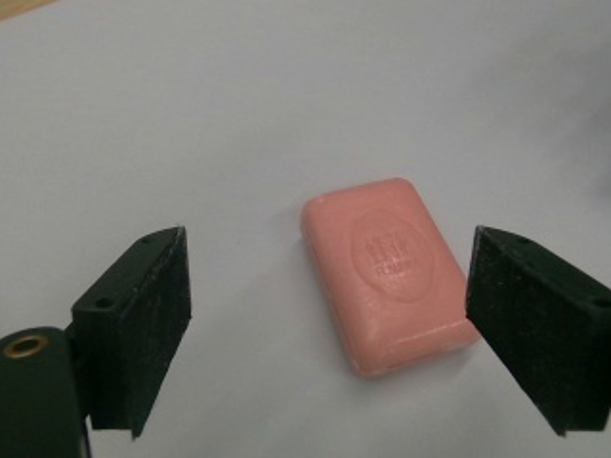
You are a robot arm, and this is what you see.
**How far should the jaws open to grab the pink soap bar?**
5.2 centimeters.

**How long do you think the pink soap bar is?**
7.4 centimeters.

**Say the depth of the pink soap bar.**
15.7 centimeters.

